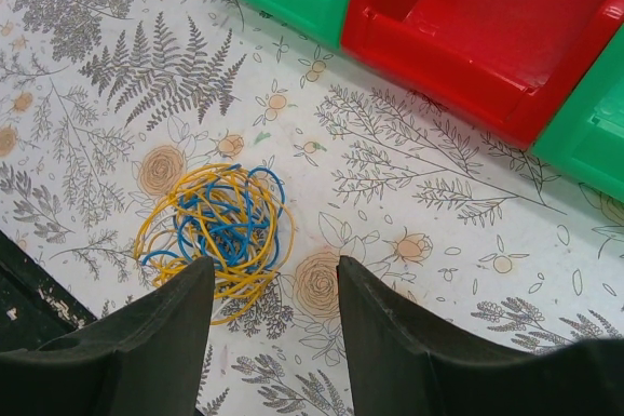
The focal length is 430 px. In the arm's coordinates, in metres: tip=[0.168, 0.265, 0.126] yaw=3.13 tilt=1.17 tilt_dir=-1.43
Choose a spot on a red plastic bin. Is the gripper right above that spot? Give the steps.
Red plastic bin: at (492, 30)
Where the gripper would land: (340, 294)
Offset right in the image: about 0.100 m
Offset up in the image: about 0.152 m
Image right, in the arm's axes = (cos(yaw), sin(yaw)) = (cos(3.13), sin(3.13)) = (-1.000, 0.012)
Image up, in the arm's axes = (-sin(yaw), cos(yaw)) = (-0.012, -1.000)
Move = offset right * image right + offset up * image up = 0.100 * (-1.000, 0.012) + 0.152 * (-0.012, -1.000) = (-0.102, -0.151) m
New position = tip + move = (0.168, 0.265) + (-0.102, -0.151) = (0.066, 0.114) m
Length of the move = sqrt((-0.102)^2 + (-0.151)^2) = 0.182 m
Lined up (within 0.02 m)? 0.182 >= 0.02, so no
